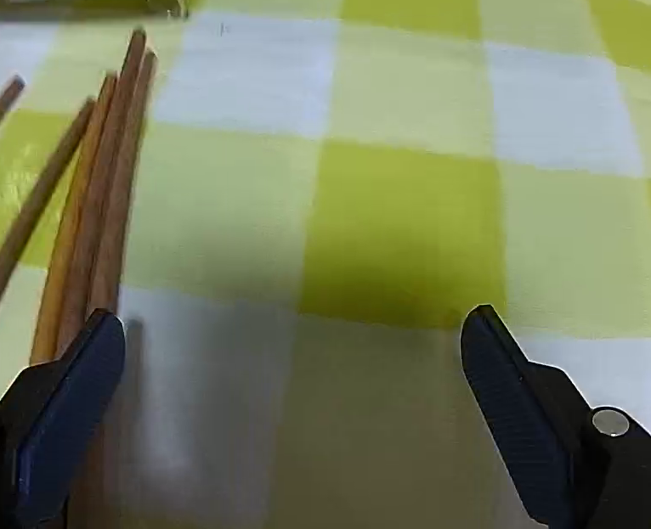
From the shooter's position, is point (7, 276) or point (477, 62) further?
point (477, 62)

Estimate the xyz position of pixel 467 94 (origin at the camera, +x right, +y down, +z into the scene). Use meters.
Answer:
(0.049, -0.057, 0.168)

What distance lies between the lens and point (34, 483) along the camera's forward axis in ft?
0.222

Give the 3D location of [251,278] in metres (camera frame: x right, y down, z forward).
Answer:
(-0.019, 0.004, 0.138)

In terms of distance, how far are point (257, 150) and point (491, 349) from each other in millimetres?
92

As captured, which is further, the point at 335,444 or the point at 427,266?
the point at 427,266

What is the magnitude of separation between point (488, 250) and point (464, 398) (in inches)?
1.68

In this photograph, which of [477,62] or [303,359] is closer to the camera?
[303,359]

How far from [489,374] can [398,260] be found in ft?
0.157

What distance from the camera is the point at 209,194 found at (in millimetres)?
148

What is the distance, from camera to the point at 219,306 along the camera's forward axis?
0.135 meters

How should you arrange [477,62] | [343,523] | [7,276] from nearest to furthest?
[343,523] → [7,276] → [477,62]

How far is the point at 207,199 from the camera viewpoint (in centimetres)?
14.7

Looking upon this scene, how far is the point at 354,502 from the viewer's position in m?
0.115

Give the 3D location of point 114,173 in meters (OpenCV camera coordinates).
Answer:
(-0.064, -0.026, 0.149)

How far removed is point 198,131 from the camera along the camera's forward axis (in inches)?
6.20

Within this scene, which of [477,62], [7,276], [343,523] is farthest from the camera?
[477,62]

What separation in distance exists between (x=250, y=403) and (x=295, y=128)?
0.084 m

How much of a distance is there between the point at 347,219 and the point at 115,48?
4.37 inches

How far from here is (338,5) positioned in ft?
0.610

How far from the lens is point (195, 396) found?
0.124 meters

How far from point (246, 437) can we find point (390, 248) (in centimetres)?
6.3

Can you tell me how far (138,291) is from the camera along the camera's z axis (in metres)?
0.135
